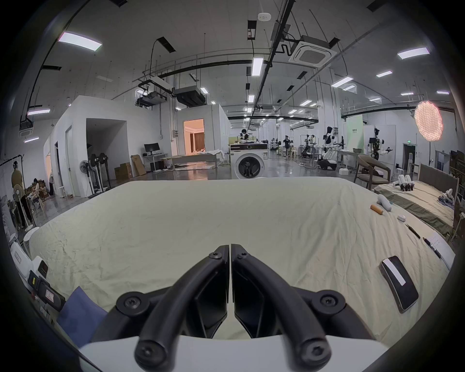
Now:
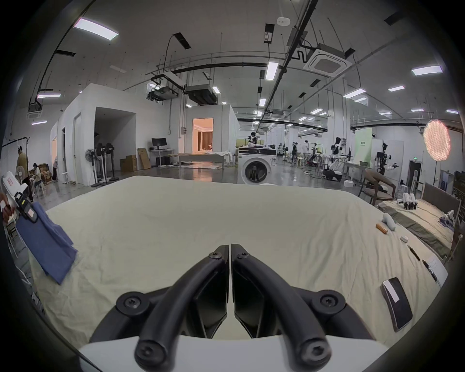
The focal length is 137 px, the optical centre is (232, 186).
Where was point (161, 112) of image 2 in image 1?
[151, 117]
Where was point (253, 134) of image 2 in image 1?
[244, 130]
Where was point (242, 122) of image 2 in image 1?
[233, 121]
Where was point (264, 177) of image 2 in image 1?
[258, 172]
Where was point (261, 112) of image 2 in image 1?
[251, 109]
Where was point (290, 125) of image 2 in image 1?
[281, 119]
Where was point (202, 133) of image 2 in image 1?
[194, 134]
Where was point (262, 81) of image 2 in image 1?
[249, 78]
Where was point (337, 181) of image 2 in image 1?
[332, 169]
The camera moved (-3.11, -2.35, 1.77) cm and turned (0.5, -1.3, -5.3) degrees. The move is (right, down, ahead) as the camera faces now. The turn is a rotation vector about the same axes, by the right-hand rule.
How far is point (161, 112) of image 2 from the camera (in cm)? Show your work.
In image 1: (151, 117)
Lens distortion: too large to triangulate
Depth ≈ 562.3 cm
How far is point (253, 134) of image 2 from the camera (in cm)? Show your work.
In image 1: (244, 130)
Lens distortion: small
Corrected for the turn = (244, 130) rotated by (-0.5, 1.3, 5.3) degrees = (252, 133)
Parallax in x = 252 − 253 = -1 px, too small to triangulate
Depth ≈ 685.3 cm
